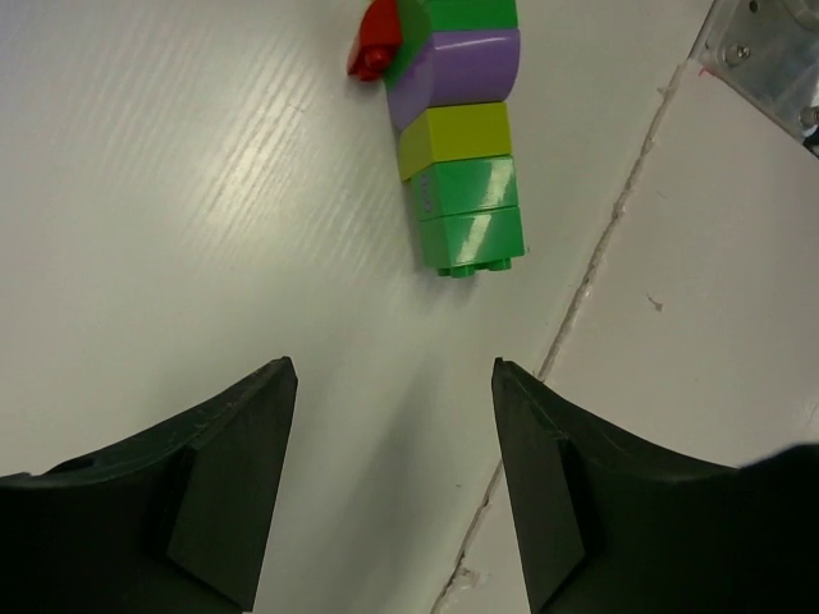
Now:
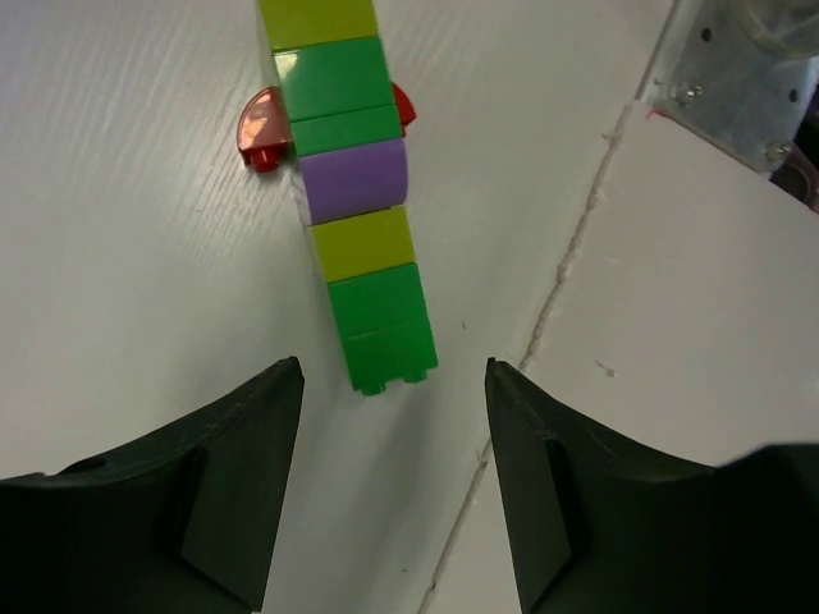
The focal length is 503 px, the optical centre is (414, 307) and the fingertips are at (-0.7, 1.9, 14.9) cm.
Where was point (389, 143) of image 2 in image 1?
[509, 33]
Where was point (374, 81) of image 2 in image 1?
out of view
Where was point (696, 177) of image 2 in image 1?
[740, 135]
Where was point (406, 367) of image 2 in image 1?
[495, 252]
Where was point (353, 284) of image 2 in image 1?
[457, 166]
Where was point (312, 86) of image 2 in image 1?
out of view
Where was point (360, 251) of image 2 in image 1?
[466, 137]
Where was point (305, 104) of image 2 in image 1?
out of view
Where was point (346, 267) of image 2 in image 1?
[453, 150]
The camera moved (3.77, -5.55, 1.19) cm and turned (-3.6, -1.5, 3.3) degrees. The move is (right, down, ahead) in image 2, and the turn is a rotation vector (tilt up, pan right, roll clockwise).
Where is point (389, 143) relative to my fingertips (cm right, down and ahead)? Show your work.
In image 1: (509, 33)
Lens distortion: small
With the camera's turn undone = (509, 33) rotated by (3.6, 1.5, -3.3) degrees = (509, -17)
Parallax in y = -17 - 143 = -160 px
Pixels from centre = -17 - 307 = -324 px
Depth = (focal length · move down - pixels from centre · move ahead) / parallax = (503 · (-5.55) - (-324) · 1.19) / (-160) = (-2791.65 - (-385.56)) / (-160) = -2406.09 / (-160) = 15.0 cm
Right of the camera = (x - centre x) · depth / focal length = (389 - 414) · 15.0 / 503 = -0.7 cm
Down from the camera = (y - centre y) · depth / focal length = (143 - 307) · 15.0 / 503 = -4.9 cm
Offset = (right, down, depth) - fingertips = (-0.7, -4.9, 15.0) - (-0.7, 1.9, 14.9) = (0.0, -6.8, 0.1) cm
Would closing now pinch that exact spot? no
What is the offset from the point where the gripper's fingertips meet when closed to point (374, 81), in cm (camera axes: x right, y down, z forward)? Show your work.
In image 1: out of view, so can't triangulate
Depth by eye ≈ 14.4 cm
Right of the camera = (x - centre x) · depth / focal length = (374 - 414) · 14.4 / 503 = -1.1 cm
Down from the camera = (y - centre y) · depth / focal length = (81 - 307) · 14.4 / 503 = -6.5 cm
Offset = (right, down, depth) - fingertips = (-1.1, -6.5, 14.4) - (-0.7, 1.9, 14.9) = (-0.4, -8.4, -0.5) cm
Would closing now pinch that exact spot? no
